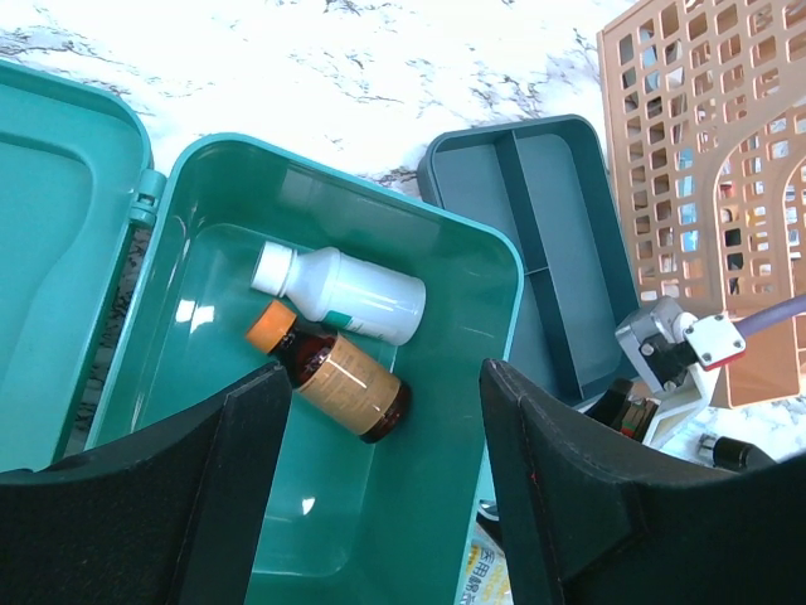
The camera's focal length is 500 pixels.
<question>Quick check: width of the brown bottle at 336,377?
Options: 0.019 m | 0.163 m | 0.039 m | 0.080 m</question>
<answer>0.039 m</answer>
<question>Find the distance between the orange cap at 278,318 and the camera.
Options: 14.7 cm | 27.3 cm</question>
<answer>27.3 cm</answer>
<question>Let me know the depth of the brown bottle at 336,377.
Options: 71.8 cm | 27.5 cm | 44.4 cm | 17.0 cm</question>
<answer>27.5 cm</answer>
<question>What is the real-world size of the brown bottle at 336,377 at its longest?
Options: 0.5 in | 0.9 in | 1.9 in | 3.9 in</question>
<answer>3.9 in</answer>
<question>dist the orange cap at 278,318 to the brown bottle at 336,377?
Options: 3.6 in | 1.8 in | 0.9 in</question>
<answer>1.8 in</answer>
